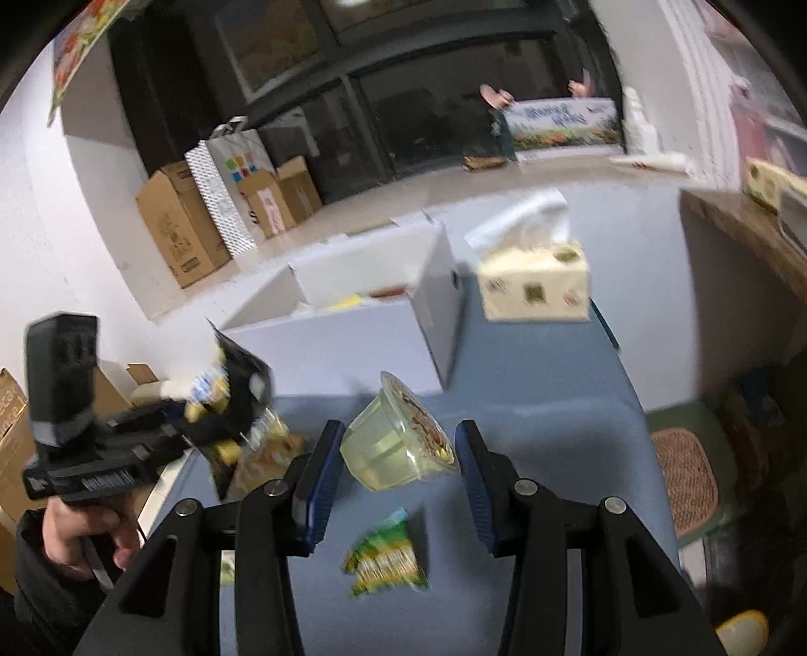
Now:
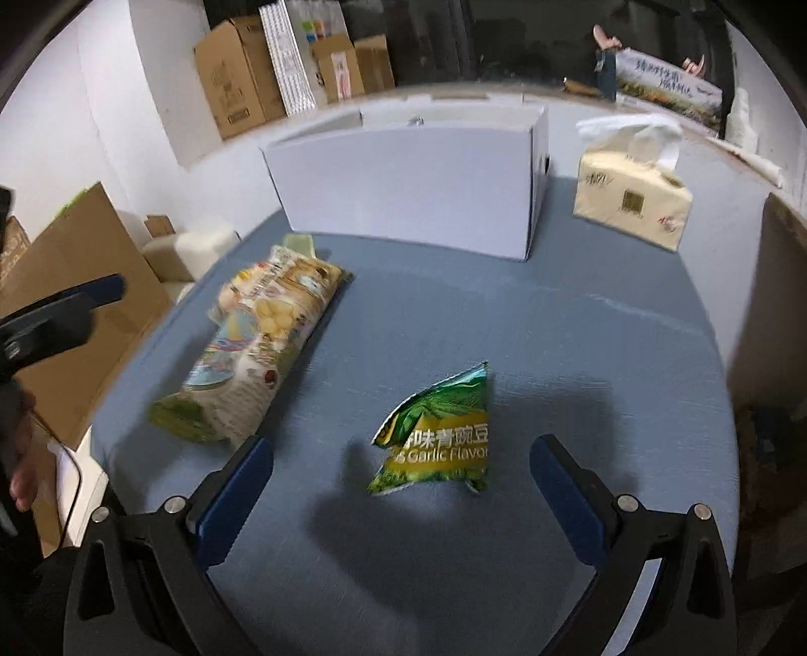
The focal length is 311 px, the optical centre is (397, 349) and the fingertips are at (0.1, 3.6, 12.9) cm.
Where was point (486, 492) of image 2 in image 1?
[427, 588]
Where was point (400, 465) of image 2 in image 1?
[362, 583]
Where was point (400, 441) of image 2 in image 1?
[358, 569]
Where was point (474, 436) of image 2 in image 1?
[403, 557]
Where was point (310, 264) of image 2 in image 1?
[278, 442]
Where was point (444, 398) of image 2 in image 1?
[376, 540]
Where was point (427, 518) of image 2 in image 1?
[391, 608]
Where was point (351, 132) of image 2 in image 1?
[280, 322]
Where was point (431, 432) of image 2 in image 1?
[372, 562]
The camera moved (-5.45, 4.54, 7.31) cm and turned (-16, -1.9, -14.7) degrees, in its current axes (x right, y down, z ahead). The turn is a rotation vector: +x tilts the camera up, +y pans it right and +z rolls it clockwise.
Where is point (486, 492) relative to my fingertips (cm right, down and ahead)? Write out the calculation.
Same point in image 1: (427, 588)
Lens distortion: too large to triangulate
Estimated depth ~ 14.1 cm
Right of the camera ~ 4.5 cm
Down from the camera ~ 7.3 cm
From the fingertips = (right, down, depth) - fingertips = (4.5, 7.3, 14.1) - (0.1, 3.6, 12.9) = (4.4, 3.7, 1.2) cm
Is that point where the fingertips would close? no
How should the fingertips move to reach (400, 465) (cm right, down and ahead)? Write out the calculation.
Same point in image 1: (362, 583)
Lens distortion: too large to triangulate
Estimated depth ~ 13.6 cm
Right of the camera ~ 0.1 cm
Down from the camera ~ 5.3 cm
From the fingertips = (right, down, depth) - fingertips = (0.1, 5.3, 13.6) - (0.1, 3.6, 12.9) = (0.0, 1.7, 0.7) cm
Is that point where the fingertips would close? maybe
